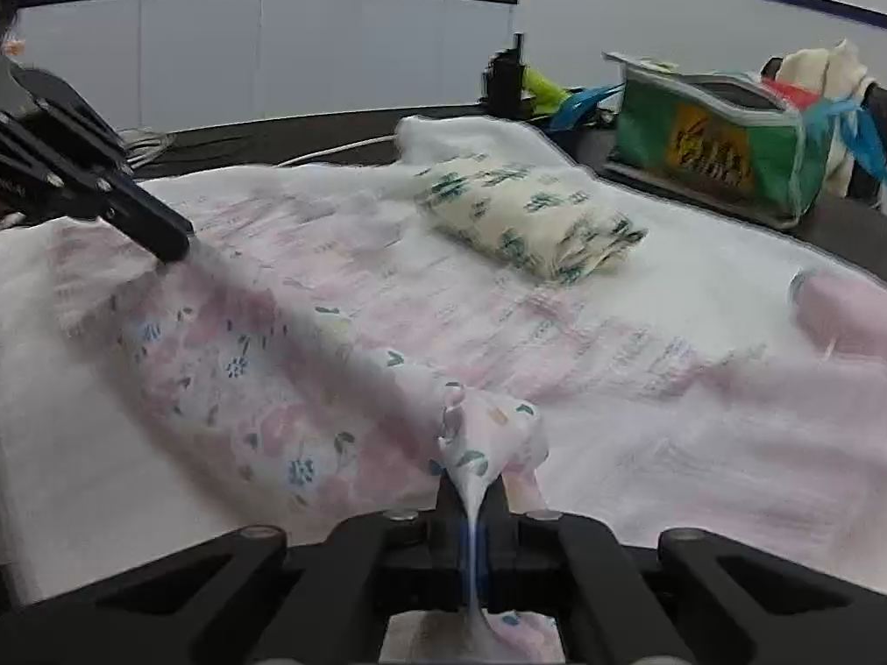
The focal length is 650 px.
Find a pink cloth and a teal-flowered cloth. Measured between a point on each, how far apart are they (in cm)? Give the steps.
Pink cloth: pixel (851, 315), depth ≈ 41.6 cm
Teal-flowered cloth: pixel (525, 216), depth ≈ 48.3 cm
Gap across the image ≈ 24.5 cm
Depth gap = 48.3 − 41.6 = 6.7 cm
Straight-line distance = √(gap across the image² + depth gap²) = √(24.5² + 6.7²) = 25.4 cm
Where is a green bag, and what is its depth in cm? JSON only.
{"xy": [720, 137], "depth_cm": 74.0}
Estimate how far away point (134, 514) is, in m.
0.242
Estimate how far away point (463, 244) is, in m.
0.535
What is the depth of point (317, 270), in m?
0.457
